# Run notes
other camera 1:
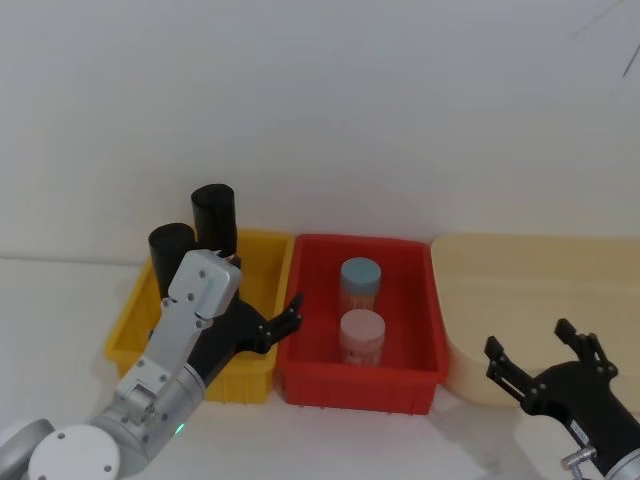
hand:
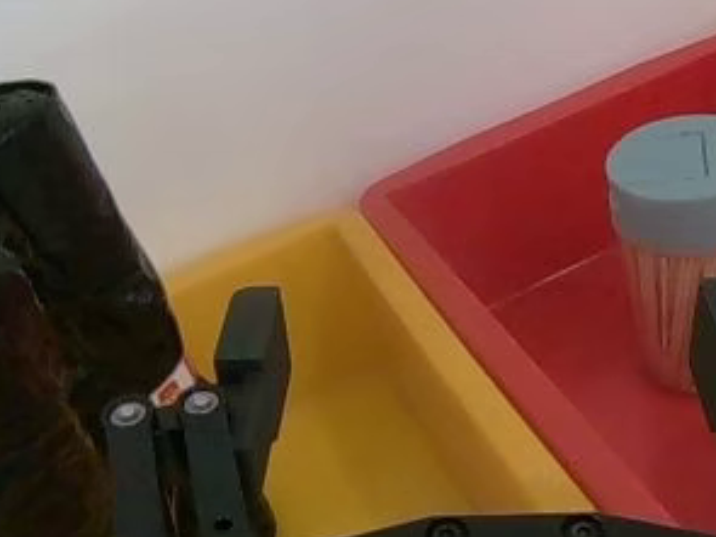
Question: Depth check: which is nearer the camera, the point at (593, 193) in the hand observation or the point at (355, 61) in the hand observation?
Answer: the point at (355, 61) in the hand observation

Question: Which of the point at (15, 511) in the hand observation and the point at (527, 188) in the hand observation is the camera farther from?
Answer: the point at (527, 188) in the hand observation

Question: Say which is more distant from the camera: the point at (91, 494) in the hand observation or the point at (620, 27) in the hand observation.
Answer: the point at (620, 27) in the hand observation

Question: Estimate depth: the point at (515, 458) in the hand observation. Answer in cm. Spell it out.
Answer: twenty-four centimetres

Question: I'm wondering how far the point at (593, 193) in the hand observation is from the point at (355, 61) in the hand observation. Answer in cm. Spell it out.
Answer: twelve centimetres

